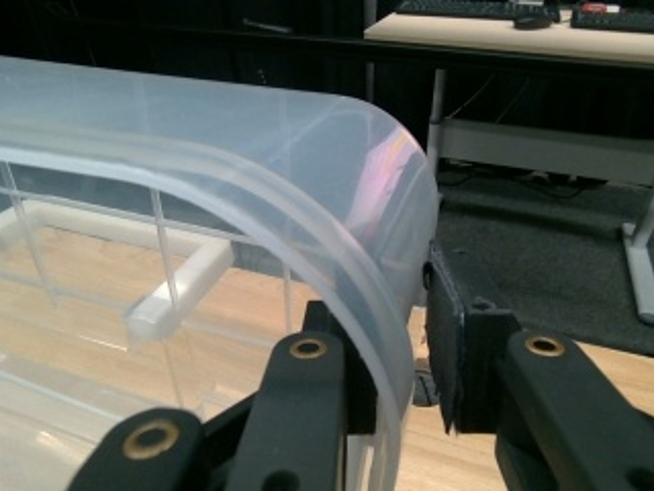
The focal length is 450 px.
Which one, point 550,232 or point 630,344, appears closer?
point 630,344

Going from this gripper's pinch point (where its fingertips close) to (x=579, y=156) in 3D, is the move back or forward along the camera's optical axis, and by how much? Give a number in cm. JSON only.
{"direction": "forward", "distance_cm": 133.3}

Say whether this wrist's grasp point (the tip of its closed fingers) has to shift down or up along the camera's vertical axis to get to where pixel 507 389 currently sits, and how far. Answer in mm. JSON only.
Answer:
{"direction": "down", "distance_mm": 17}

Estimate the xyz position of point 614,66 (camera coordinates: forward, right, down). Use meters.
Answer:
(0.883, 0.607, -0.378)

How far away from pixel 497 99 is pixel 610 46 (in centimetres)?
71.5

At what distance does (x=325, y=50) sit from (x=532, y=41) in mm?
484

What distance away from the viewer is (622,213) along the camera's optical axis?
5.554ft

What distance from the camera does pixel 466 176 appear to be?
6.508 feet

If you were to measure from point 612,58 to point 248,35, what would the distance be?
85.1 cm

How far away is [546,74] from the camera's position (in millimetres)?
931

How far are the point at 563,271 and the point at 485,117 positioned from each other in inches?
25.62

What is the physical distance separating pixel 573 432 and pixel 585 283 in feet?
5.19

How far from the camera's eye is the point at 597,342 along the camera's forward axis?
3.974ft

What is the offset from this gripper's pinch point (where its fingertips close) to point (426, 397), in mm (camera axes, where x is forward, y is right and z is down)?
(242, 62, 117)

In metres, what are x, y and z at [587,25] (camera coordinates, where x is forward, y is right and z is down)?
(1.038, 0.644, -0.544)

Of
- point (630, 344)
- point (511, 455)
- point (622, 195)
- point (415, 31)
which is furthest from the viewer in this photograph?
point (622, 195)

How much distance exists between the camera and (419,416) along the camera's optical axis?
0.34 m

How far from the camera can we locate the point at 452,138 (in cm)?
155.9

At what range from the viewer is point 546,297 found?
136.0 centimetres

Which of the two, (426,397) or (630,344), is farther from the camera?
(630,344)

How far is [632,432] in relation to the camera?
0.05 metres

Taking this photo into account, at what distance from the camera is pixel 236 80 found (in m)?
1.46

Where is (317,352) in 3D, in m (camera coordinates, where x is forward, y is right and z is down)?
(0.075, -0.001, 0.018)

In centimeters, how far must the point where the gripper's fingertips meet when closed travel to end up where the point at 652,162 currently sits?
165.7

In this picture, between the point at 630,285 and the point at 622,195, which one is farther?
the point at 622,195

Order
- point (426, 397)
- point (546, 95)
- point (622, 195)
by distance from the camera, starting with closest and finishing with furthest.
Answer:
point (426, 397), point (546, 95), point (622, 195)

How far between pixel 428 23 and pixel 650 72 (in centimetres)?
55.1
